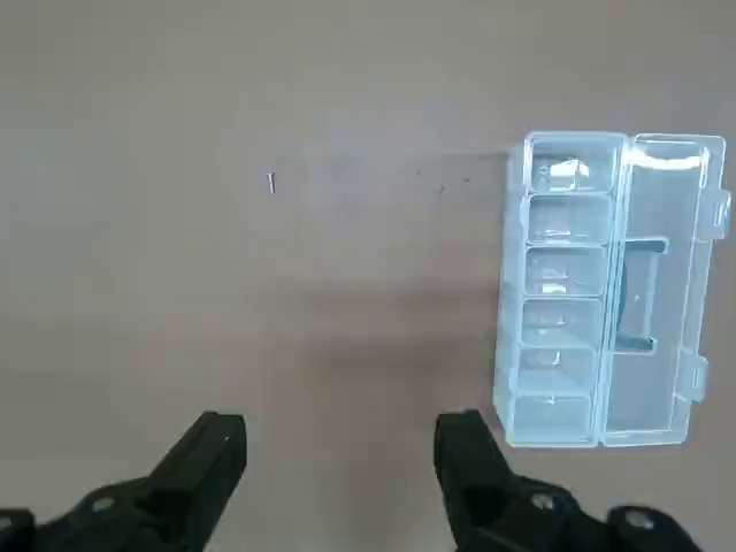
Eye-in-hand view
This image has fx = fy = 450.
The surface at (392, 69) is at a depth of 21.5 inches.
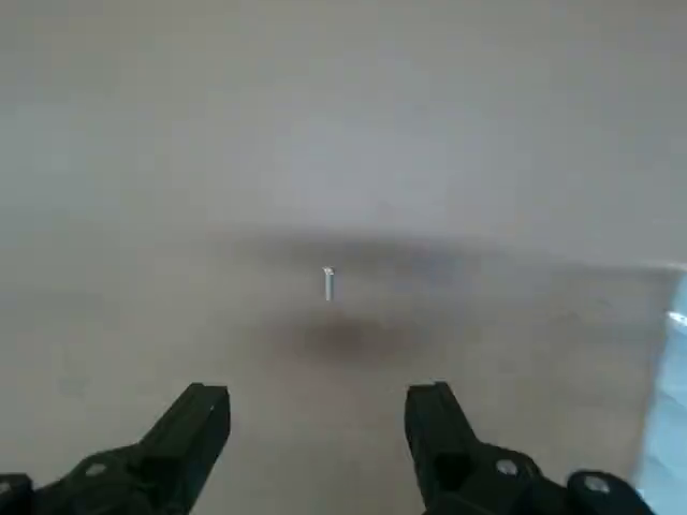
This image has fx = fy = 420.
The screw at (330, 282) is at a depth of 14.6 inches.
